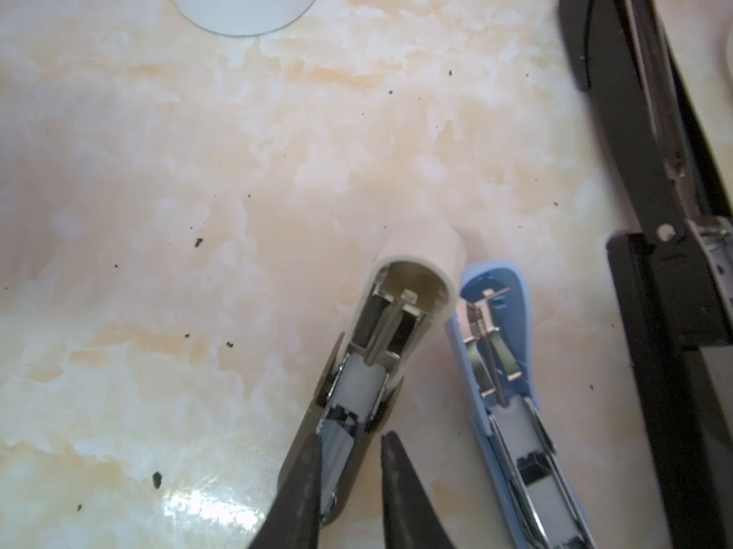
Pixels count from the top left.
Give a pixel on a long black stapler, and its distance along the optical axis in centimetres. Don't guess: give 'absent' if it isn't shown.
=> (669, 247), 12.1 centimeters
